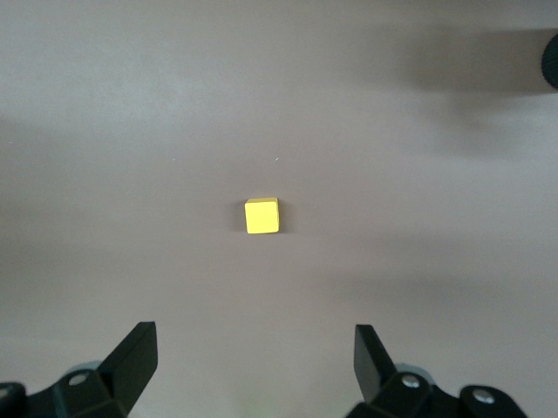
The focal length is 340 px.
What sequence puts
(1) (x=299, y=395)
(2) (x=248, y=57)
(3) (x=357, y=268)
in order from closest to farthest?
(2) (x=248, y=57)
(3) (x=357, y=268)
(1) (x=299, y=395)

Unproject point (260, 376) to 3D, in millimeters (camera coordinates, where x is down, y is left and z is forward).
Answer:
(314, 40, 632)

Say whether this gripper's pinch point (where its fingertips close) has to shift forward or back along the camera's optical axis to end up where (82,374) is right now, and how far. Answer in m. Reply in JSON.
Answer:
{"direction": "back", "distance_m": 0.053}

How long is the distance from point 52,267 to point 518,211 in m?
0.819

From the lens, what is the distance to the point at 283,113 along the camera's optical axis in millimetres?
545

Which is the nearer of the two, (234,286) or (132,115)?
(132,115)

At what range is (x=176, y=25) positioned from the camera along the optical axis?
523 mm

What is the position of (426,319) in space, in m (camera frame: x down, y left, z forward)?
(0.196, -0.262, 0.604)

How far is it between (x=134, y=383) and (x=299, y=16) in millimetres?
541

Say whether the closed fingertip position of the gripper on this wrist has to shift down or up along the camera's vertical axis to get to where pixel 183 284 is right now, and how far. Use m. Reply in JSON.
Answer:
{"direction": "down", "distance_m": 0.073}

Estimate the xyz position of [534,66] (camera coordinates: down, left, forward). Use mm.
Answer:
(-225, -397, 524)

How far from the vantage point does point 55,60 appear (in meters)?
0.537

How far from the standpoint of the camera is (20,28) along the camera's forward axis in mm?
529

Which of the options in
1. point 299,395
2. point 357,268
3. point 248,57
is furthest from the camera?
point 299,395

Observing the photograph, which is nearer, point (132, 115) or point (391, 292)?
point (132, 115)

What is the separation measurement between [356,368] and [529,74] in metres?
0.593

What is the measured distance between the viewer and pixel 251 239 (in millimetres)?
585

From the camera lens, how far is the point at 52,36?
530 millimetres

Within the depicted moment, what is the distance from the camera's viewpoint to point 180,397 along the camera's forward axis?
2.112ft

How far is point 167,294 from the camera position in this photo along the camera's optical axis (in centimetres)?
60.6

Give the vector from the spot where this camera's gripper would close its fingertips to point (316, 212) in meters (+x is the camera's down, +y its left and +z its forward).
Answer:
(-0.055, -0.071, 0.410)

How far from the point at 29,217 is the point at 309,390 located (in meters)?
0.596

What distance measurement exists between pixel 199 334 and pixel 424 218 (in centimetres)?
45.2

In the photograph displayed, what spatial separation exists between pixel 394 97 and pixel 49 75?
0.558 metres

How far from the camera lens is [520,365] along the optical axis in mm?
616

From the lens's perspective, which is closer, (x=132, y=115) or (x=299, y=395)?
(x=132, y=115)

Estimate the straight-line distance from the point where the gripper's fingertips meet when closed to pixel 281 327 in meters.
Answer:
0.475
